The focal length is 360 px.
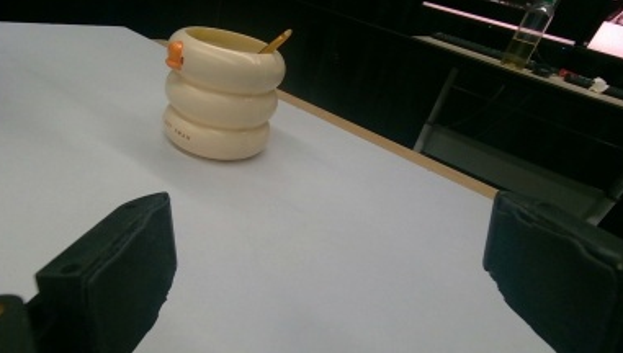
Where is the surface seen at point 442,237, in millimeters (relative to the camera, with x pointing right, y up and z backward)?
(115, -54, -317)

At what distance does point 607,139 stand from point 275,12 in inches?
56.07

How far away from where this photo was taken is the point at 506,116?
155.7cm

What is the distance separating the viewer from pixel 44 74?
1.257 feet

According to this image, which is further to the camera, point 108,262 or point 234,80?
point 234,80

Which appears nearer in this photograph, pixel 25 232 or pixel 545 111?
pixel 25 232

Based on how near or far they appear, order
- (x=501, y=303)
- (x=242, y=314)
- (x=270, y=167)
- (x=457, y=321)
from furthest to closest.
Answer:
1. (x=270, y=167)
2. (x=501, y=303)
3. (x=457, y=321)
4. (x=242, y=314)

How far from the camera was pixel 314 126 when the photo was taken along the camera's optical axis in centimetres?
46.9

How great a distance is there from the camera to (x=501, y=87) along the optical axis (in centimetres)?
152.3

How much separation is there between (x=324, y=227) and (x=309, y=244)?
0.027m

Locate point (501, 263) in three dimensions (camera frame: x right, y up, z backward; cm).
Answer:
(4.5, -2.1, -8.6)

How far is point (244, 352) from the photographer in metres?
0.173

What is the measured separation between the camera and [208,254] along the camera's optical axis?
22.4 centimetres

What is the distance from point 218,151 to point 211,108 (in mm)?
40

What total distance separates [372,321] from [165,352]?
116mm

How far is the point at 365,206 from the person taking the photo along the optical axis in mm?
328

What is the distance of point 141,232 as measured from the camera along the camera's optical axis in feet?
0.231

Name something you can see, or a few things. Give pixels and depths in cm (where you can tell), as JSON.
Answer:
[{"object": "bottle", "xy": [527, 38], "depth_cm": 114.1}, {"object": "pencil", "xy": [277, 41]}, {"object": "cream ringed holder", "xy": [223, 92], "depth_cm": 29.0}]
